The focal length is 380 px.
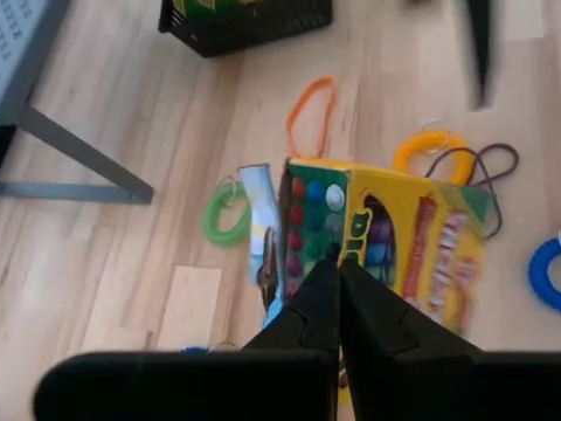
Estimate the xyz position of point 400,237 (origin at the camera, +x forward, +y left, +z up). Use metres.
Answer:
(0.119, -0.038, -0.009)

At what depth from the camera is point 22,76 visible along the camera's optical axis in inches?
8.98

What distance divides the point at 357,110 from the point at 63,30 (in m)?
0.40

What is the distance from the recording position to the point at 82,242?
0.35 m

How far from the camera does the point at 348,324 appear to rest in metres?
0.08

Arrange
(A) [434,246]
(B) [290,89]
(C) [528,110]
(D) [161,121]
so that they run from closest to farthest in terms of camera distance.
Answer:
(A) [434,246] → (C) [528,110] → (B) [290,89] → (D) [161,121]

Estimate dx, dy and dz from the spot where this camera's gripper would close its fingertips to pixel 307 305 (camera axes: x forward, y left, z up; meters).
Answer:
(-0.033, 0.011, 0.001)

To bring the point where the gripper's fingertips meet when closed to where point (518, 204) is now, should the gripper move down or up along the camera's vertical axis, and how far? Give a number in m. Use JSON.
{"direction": "up", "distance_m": 0.024}

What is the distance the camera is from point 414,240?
12.4cm

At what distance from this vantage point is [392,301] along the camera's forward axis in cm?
7.6

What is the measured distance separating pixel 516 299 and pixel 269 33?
28.9 cm

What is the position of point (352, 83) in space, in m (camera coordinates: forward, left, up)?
(0.303, -0.058, 0.102)

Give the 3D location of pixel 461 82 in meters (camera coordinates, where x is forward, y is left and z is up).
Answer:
(0.271, -0.133, 0.094)

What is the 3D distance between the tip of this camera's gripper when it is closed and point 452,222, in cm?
5.8

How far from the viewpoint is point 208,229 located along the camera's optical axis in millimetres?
300

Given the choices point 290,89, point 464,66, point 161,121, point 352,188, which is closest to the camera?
point 352,188

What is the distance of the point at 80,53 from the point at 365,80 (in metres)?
0.34

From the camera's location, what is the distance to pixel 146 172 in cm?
34.9

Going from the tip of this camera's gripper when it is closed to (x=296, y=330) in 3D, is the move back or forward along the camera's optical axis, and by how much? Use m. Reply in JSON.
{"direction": "back", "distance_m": 0.043}

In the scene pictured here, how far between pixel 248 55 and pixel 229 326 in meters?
0.24

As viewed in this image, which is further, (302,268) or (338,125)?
(338,125)

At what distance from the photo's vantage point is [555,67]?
25.0 centimetres

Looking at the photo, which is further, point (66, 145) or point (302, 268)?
point (66, 145)

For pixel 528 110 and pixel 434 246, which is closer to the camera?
pixel 434 246

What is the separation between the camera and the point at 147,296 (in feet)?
0.99

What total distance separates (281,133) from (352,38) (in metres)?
0.10

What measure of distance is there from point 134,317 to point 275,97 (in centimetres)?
21.2
